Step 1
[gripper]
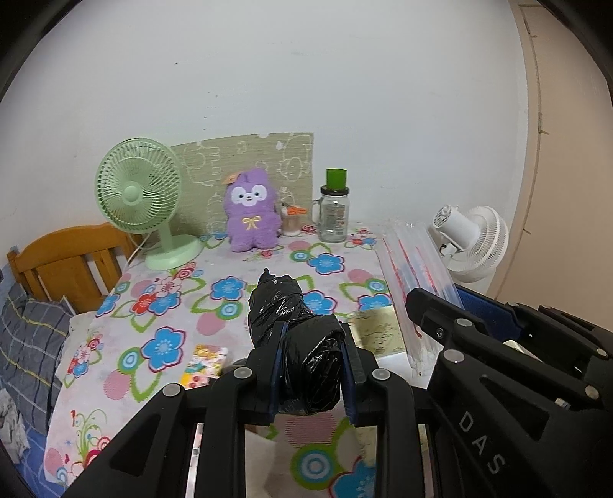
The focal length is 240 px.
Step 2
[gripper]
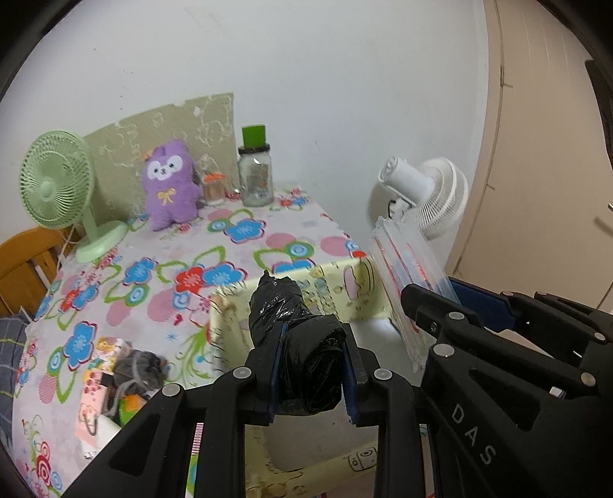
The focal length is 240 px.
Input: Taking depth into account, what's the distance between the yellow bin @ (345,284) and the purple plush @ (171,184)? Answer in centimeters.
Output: 45.5
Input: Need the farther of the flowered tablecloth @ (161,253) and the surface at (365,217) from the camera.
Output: surface at (365,217)
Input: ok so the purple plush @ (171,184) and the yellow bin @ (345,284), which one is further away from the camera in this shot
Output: purple plush
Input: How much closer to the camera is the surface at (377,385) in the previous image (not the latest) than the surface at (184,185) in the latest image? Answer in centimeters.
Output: 38.9
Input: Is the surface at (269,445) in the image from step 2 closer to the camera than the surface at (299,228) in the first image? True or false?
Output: True
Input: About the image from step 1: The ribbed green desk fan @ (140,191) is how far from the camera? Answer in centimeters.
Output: 36.7
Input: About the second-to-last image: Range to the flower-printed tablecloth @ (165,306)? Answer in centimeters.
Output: 40.0
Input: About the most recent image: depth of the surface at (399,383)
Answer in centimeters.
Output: 6.9
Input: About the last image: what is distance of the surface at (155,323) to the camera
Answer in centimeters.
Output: 26.8
